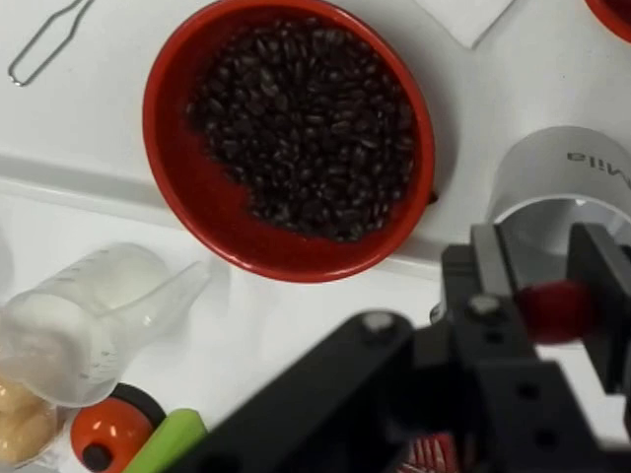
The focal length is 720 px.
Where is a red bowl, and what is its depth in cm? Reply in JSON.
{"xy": [276, 253], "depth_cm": 42.3}
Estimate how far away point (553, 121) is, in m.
0.40
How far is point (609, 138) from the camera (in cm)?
39.7
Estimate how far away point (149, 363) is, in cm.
53.7
